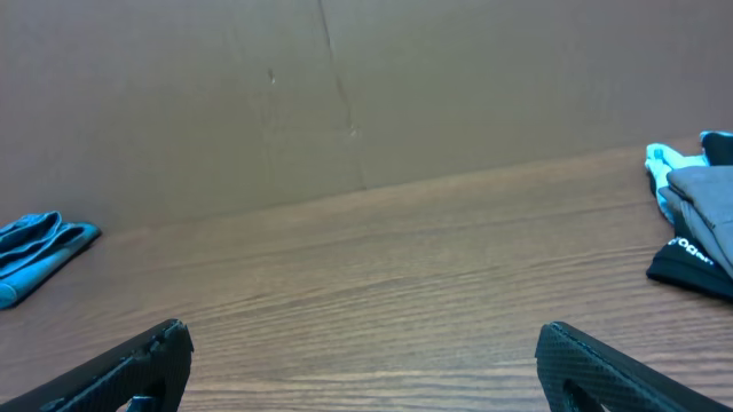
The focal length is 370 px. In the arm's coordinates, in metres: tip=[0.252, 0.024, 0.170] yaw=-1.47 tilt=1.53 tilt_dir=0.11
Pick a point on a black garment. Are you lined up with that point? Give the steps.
Black garment: at (683, 268)
Where the gripper would land if lowered vertically: below the picture
Error right in the picture ≈ 0.228 m
Error up in the picture ≈ 0.176 m
Picture right, in the arm's axes = (cos(yaw), sin(yaw)) = (cos(-1.47), sin(-1.47)) = (0.101, -0.995)
Picture up, in the arm's axes = (-sin(yaw), cos(yaw)) = (0.995, 0.101)
Move = error right × picture right + error up × picture up = 0.228 × (0.101, -0.995) + 0.176 × (0.995, 0.101) = (0.198, -0.209) m
Target = tip + move = (0.252, 0.024) + (0.198, -0.209) = (0.450, -0.185) m
Length of the move = √(0.198² + (-0.209)²) = 0.288 m
Lined up (within 0.02 m)? 0.288 ≥ 0.02, so no
